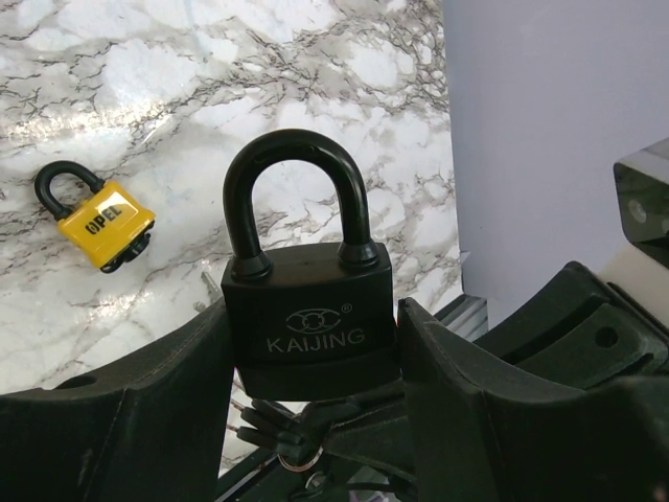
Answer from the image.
Moving the black padlock at (309, 305) only sideways to close the gap with the smaller yellow padlock at (110, 224), does it go right or left? left
In a camera coordinate system whose z axis points into the scene, would the smaller yellow padlock at (110, 224) sit at a higher z than the black padlock at (309, 305)? yes
Suppose the robot picks up the black padlock at (309, 305), then the smaller yellow padlock at (110, 224). Which way does its hand move between the picks, right or left? left
A robot reported the black padlock at (309, 305) as the more distant object compared with the smaller yellow padlock at (110, 224). Was that report accurate? no
